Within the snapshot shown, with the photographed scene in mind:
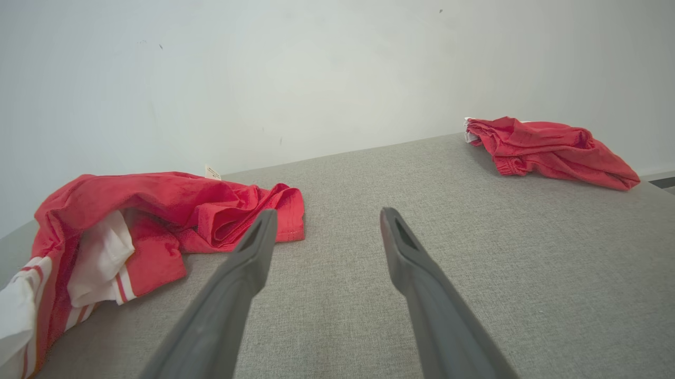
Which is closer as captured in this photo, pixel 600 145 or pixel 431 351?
pixel 431 351

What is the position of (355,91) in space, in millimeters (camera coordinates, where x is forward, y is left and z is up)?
(571, -38, 263)

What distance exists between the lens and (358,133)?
0.618 meters

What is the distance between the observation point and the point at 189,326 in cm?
6.1

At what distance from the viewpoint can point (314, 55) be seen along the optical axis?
0.534 metres

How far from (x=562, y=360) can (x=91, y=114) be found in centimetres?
89.6

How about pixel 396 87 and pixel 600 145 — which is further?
pixel 396 87

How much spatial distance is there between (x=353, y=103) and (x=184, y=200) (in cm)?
43.6

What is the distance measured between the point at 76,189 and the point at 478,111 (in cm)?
70.6

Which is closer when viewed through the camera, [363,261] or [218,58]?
[363,261]

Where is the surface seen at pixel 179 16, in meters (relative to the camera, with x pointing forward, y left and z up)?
(0.493, 0.316, 0.384)

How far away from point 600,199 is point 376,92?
0.447m

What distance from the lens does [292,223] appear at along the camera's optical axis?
0.888 feet

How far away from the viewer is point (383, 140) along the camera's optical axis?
626 mm

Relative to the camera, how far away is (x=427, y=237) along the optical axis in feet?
0.807

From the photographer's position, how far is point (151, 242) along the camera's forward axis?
242mm

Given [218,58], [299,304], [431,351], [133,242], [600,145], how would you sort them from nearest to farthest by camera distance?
[431,351]
[299,304]
[133,242]
[600,145]
[218,58]

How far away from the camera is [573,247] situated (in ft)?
0.698

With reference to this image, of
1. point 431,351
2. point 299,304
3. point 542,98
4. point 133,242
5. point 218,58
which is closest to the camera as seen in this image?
point 431,351

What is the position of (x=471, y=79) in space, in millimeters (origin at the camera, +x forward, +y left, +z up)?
(562, -296, 289)

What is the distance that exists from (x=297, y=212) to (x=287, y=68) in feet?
1.308

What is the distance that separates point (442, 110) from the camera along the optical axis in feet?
1.947

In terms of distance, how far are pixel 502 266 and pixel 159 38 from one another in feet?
2.325
